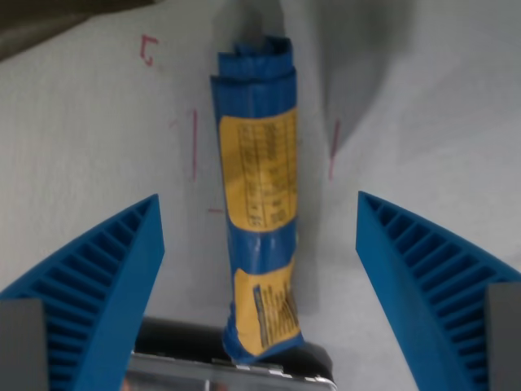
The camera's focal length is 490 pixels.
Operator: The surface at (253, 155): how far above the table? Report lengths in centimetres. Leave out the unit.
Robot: 3.6
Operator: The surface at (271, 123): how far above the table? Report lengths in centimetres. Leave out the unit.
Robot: 3.7
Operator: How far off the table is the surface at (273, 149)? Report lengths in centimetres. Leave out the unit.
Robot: 3.6
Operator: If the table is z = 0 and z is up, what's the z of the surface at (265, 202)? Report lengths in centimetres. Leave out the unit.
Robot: 3.6
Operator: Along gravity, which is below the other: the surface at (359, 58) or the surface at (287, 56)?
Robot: surface at (359, 58)
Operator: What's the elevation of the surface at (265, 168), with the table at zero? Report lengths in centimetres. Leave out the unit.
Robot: 3.6
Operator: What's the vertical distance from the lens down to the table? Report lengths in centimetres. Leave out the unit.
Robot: 22.1
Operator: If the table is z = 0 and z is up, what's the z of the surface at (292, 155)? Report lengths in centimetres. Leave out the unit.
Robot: 3.0
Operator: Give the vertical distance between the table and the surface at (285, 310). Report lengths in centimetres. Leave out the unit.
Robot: 2.9
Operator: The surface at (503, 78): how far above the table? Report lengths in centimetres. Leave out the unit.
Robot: 0.0
